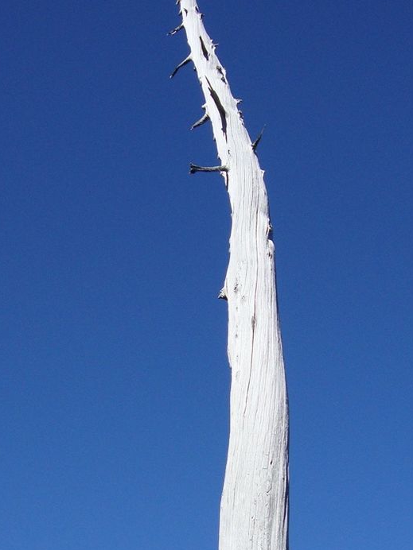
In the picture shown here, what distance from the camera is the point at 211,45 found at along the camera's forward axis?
495cm

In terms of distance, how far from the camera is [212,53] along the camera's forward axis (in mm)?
4898

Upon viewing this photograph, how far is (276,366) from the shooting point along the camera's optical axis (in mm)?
3347

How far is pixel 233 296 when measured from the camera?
3.72 m

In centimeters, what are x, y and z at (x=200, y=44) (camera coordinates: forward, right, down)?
(503, -4, -149)

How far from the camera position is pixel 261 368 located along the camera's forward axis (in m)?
3.33

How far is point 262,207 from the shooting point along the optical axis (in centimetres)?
397

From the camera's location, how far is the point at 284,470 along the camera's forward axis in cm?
308

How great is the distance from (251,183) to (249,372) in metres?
1.17

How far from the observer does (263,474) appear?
118 inches

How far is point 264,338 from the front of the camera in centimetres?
343

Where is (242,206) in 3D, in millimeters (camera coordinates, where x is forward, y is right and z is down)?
(3975, 185, -355)

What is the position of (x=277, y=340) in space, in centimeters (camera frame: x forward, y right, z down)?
(344, 33, 31)
